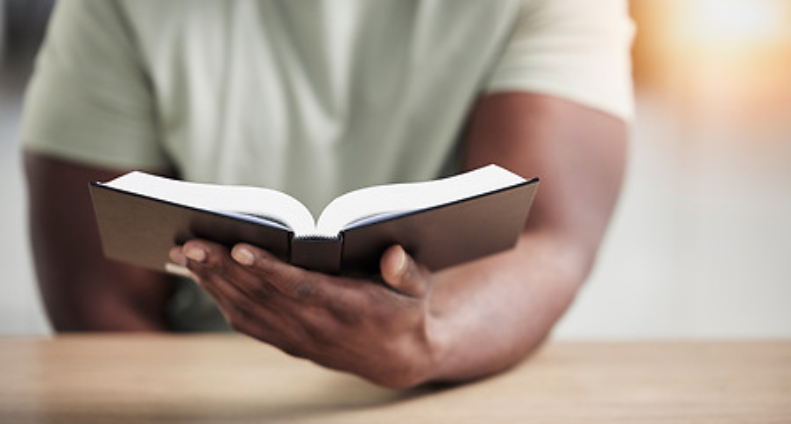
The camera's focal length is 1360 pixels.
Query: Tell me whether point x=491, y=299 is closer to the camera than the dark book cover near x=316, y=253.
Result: no
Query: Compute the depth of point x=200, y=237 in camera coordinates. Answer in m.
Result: approx. 0.834 meters
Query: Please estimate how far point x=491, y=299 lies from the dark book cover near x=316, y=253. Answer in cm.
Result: approx. 23.1 centimeters
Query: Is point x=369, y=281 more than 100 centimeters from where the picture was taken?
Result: no
